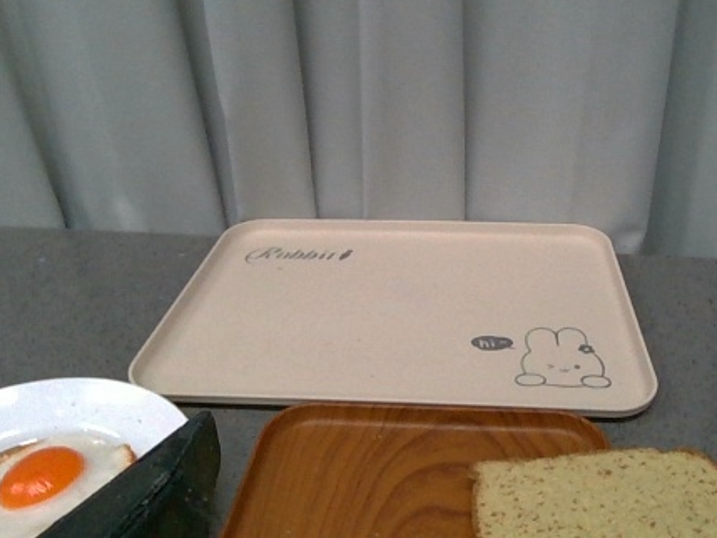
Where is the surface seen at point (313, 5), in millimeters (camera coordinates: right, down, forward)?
(-38, -229, 587)

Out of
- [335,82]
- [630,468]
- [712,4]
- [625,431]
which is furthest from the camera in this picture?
[335,82]

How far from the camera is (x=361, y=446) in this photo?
0.430 m

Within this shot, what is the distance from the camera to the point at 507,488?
36.3 cm

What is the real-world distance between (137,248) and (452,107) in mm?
342

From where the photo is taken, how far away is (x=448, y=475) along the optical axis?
1.321ft

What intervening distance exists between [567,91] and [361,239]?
0.790 feet

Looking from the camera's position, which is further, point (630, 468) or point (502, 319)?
point (502, 319)

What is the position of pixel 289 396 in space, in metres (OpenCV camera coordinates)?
(-0.047, 0.089, 0.468)

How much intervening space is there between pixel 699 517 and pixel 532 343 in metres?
0.205

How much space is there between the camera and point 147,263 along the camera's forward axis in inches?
26.08

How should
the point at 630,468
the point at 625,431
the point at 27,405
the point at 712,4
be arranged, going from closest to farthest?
1. the point at 630,468
2. the point at 625,431
3. the point at 27,405
4. the point at 712,4

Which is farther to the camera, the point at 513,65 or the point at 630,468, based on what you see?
the point at 513,65

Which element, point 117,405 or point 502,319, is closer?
point 117,405

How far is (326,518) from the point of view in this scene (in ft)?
1.259

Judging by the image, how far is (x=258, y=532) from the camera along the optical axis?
0.379 metres

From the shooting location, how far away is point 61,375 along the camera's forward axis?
1.724 ft

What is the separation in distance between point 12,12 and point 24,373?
1.140 feet

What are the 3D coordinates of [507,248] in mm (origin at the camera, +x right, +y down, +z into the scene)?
(144, -20, 634)

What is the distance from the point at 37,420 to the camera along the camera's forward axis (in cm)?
45.5

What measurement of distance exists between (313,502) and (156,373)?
0.184 metres

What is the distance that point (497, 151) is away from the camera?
2.031 ft

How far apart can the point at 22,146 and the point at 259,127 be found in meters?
0.261
